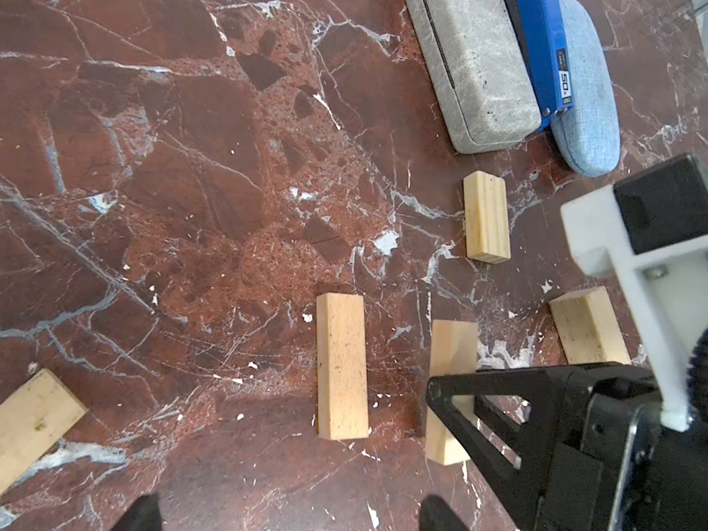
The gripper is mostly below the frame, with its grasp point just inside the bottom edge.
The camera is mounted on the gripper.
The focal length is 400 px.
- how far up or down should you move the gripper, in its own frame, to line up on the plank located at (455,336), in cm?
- 4.3 centimetres down
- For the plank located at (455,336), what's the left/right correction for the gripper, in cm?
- 9.8 centimetres right
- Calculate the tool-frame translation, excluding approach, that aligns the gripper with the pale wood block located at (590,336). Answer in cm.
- 22.7 centimetres right and 7.7 centimetres down
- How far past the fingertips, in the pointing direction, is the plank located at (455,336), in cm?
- 14.2 centimetres
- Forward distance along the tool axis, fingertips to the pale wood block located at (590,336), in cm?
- 19.4 centimetres
